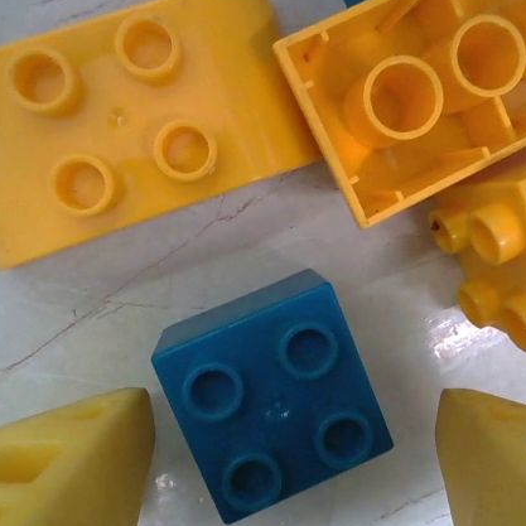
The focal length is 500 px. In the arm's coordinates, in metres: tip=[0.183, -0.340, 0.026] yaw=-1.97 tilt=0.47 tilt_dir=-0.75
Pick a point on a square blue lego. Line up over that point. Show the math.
Square blue lego: pixel (273, 394)
Spot straight below the gripper: (295, 416)
Error right in the image ≈ -0.006 m
Error up in the image ≈ 0.008 m
Image right, in the arm's axes = (cos(yaw), sin(yaw)) = (cos(-1.97), sin(-1.97)) = (-0.389, -0.921)
Image up, in the arm's axes = (-sin(yaw), cos(yaw)) = (0.921, -0.389)
Move = error right × image right + error up × image up = -0.006 × (-0.389, -0.921) + 0.008 × (0.921, -0.389) = (0.010, 0.002) m
Goal = tip + move = (0.183, -0.340) + (0.010, 0.002) = (0.193, -0.338) m
Length of the move = √(0.010² + 0.002²) = 0.010 m
Lined up already (within 0.02 m)? 0.010 < 0.02, so yes
